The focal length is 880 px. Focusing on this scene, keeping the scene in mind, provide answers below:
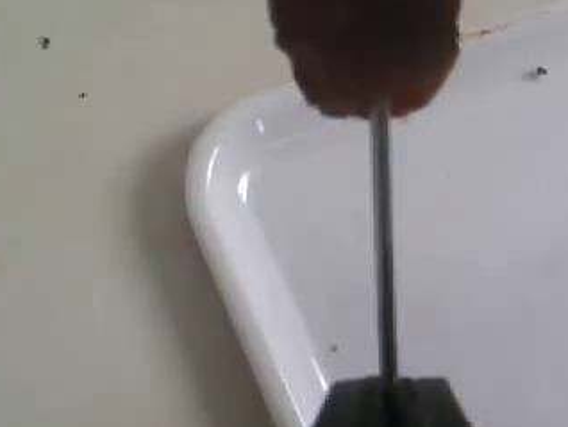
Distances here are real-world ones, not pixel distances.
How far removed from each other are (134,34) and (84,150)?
41 millimetres

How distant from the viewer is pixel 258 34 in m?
0.276

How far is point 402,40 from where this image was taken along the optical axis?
3.85 inches

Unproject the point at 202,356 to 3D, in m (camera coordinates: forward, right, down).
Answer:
(0.235, -0.021, 0.038)

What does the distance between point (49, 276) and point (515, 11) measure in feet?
0.568

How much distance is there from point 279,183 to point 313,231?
0.017m

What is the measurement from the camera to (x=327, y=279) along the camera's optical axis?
24.7 cm

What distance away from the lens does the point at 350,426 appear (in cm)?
10.0

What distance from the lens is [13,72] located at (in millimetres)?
259

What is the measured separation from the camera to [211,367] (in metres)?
0.234

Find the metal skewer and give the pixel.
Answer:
(383,231)

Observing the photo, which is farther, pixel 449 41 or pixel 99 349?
pixel 99 349

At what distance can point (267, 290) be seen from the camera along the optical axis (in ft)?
0.795

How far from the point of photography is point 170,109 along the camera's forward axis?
26.1 centimetres

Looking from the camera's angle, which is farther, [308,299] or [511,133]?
[511,133]

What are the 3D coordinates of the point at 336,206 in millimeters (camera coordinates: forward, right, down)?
(256, 15, -2)

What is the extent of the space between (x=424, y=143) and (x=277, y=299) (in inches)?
2.69
